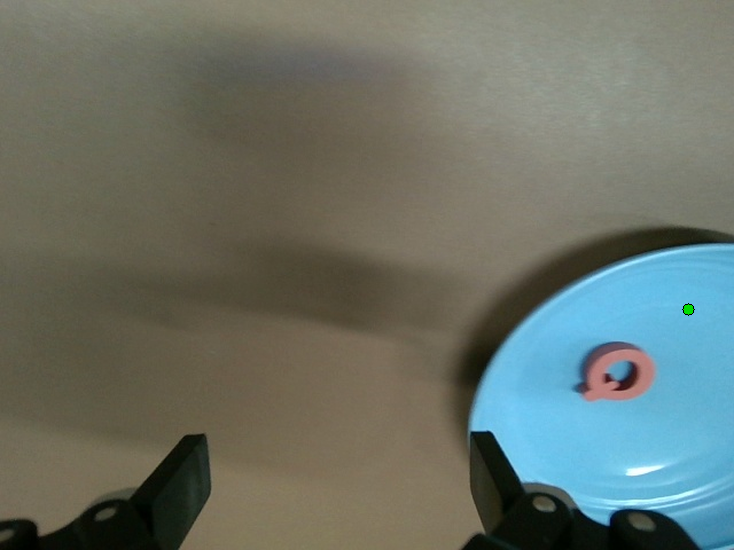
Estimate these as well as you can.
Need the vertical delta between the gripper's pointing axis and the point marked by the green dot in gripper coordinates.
Up 0.037 m.
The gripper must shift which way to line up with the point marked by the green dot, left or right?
Right.
